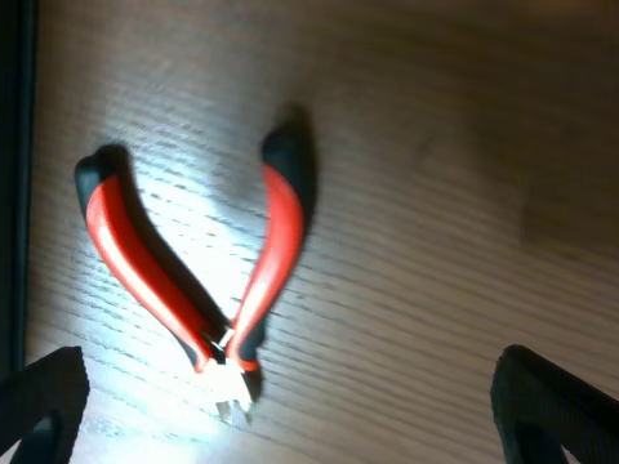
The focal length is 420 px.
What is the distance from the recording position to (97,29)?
0.12 metres

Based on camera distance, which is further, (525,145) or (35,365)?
(525,145)

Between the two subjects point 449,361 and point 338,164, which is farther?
point 449,361

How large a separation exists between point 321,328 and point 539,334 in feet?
0.23

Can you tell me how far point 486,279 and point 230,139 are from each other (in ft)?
0.30

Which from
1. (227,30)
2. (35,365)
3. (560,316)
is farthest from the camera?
(560,316)

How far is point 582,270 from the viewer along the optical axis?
0.14 metres

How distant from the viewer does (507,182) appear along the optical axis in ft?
0.42

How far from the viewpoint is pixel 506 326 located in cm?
14.4

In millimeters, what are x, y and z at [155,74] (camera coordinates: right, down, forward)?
(-46, -47, 120)

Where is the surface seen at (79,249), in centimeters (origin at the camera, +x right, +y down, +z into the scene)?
(-8.2, 0.6, 14.2)

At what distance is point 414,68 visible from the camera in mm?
117

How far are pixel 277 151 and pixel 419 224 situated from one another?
1.93 inches

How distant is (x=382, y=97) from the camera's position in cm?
12.0

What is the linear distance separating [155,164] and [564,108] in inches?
4.67

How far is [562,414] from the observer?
0.08 m

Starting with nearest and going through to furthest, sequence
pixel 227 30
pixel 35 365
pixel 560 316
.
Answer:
pixel 35 365, pixel 227 30, pixel 560 316

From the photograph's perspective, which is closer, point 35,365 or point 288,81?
point 35,365

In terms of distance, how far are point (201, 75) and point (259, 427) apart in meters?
0.13

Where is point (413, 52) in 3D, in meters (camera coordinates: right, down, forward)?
(0.028, -0.049, 0.116)

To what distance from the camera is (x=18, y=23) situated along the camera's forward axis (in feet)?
0.37

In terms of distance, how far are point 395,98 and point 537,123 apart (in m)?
0.04

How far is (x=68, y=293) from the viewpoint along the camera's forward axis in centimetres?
14.9
